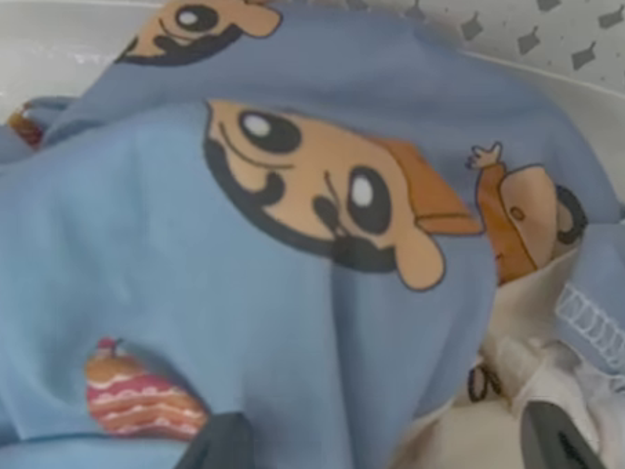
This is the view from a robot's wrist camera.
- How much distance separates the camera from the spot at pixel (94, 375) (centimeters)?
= 11.2
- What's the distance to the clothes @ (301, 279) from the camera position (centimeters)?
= 9.9
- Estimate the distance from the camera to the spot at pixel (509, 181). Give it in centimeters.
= 12.6
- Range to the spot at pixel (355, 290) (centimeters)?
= 10.0
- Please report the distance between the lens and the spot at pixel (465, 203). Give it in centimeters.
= 12.4
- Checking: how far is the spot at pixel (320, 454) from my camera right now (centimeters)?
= 9.8
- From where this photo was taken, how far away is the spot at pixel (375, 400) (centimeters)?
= 10.0
